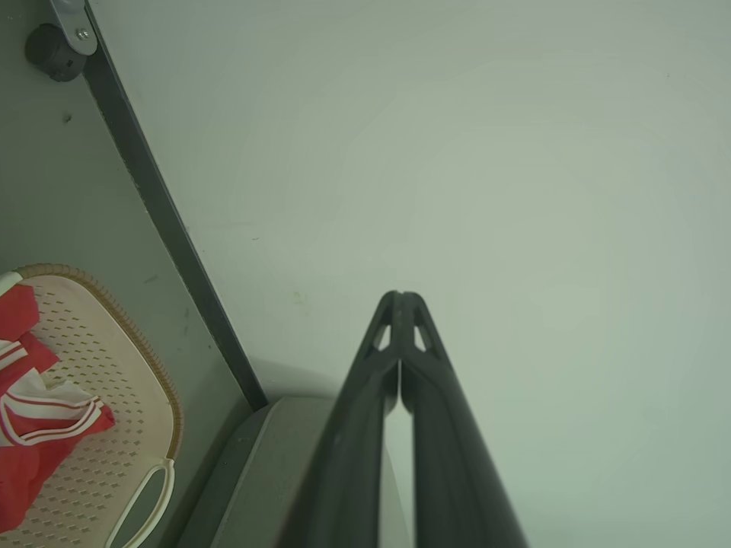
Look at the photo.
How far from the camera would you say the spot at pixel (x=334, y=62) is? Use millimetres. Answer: 492 mm.
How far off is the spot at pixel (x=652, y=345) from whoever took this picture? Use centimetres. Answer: 62.1 cm.
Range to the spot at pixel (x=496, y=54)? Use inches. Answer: 18.0 in.
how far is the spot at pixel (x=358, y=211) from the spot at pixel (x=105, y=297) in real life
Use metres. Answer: 0.348 m.
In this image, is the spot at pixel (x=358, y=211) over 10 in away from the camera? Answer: Yes.
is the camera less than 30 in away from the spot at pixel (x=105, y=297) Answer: Yes.
